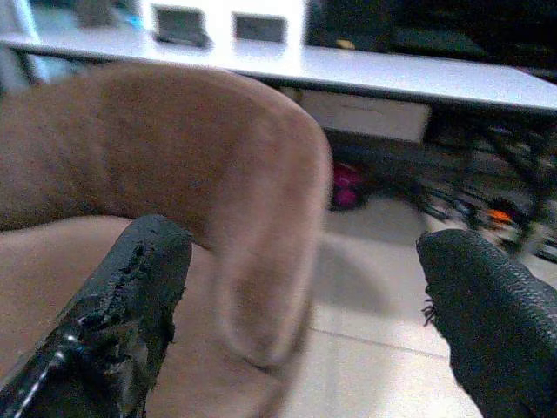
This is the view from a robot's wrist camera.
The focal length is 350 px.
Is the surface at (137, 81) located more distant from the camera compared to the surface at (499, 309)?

yep

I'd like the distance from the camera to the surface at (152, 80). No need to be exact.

82 cm

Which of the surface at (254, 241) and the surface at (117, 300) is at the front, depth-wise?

the surface at (117, 300)

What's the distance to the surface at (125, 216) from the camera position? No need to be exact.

88 cm

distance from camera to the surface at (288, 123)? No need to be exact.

66 cm

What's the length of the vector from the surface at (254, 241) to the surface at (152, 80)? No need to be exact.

53 cm

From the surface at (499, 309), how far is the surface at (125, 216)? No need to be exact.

92 cm

